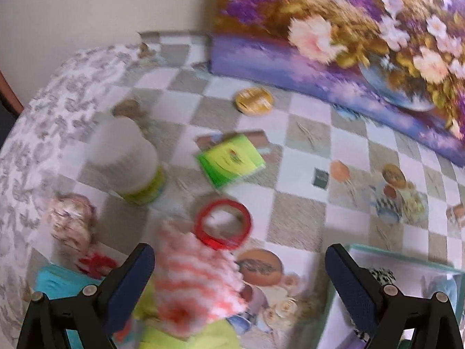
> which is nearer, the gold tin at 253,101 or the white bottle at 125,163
the white bottle
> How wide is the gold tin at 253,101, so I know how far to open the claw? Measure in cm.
approximately 5.5cm
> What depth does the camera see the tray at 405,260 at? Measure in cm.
approximately 19.1cm
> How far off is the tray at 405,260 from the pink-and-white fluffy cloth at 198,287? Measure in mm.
approximately 244mm
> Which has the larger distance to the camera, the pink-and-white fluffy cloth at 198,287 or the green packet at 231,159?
the green packet
